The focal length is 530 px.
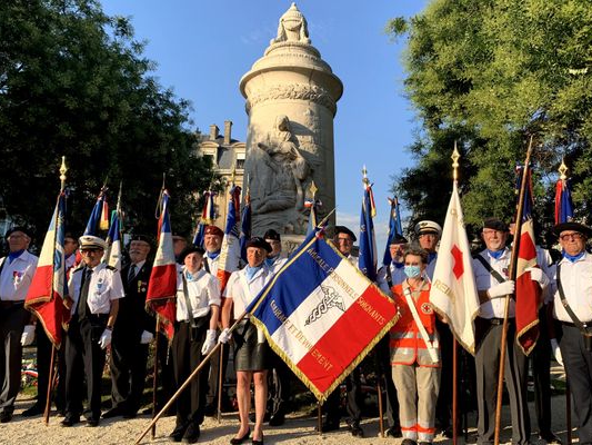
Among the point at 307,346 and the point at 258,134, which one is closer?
the point at 307,346

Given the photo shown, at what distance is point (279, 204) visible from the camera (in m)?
10.8

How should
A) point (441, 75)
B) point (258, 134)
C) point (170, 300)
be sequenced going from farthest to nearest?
1. point (441, 75)
2. point (258, 134)
3. point (170, 300)

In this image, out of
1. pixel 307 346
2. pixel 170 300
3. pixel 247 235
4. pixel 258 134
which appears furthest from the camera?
pixel 258 134

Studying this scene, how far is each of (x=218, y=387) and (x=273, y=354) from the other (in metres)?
1.20

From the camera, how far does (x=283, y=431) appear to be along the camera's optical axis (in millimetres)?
5970

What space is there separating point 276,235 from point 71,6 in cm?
1268

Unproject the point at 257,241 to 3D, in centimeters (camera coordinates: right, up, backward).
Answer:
(-42, -21, -582)

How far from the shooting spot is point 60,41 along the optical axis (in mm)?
14328

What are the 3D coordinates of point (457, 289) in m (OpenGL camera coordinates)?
(1.56, -0.65, -5.10)

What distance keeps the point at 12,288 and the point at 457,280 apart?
540 cm

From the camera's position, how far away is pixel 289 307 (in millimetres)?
5198

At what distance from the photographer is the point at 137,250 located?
24.4 feet

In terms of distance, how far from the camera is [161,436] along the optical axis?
18.6 ft

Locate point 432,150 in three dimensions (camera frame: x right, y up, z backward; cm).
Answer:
(484, 254, -1870)

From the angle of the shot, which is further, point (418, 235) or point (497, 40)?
point (497, 40)

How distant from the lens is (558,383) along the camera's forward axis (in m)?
9.31

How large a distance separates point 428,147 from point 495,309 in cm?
1489

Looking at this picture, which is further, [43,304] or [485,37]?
[485,37]

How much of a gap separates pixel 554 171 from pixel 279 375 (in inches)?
412

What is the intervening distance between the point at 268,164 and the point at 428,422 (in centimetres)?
706

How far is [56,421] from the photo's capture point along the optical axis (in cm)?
631

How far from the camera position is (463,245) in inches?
207
